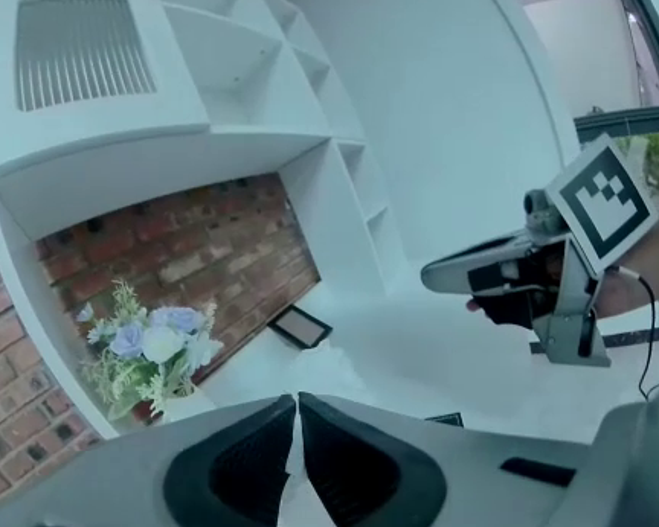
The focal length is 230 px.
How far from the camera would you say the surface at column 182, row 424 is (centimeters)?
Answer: Roughly 6.2 centimeters.
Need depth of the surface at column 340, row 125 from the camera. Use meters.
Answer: Roughly 0.821 meters.
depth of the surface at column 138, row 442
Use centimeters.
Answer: Roughly 4.6 centimeters.
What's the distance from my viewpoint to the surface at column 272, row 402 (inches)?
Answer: Roughly 3.5 inches.
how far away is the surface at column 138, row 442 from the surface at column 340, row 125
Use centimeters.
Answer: Roughly 97.5 centimeters.
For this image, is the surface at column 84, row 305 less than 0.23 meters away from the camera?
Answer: No.
